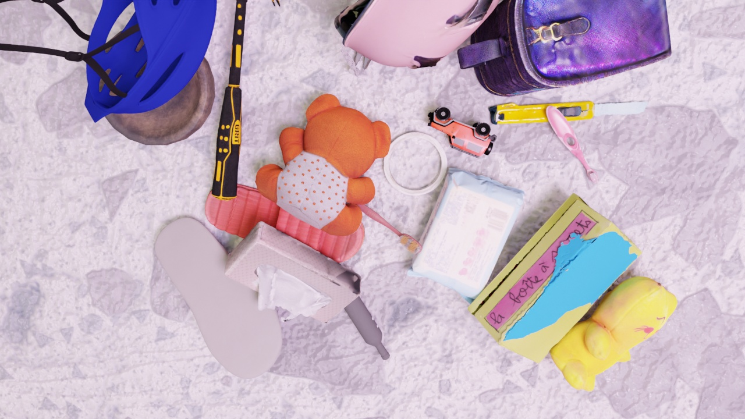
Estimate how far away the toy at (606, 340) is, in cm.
77.5
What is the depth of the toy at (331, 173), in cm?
74.3
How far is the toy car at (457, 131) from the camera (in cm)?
75.0
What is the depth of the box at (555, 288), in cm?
74.5
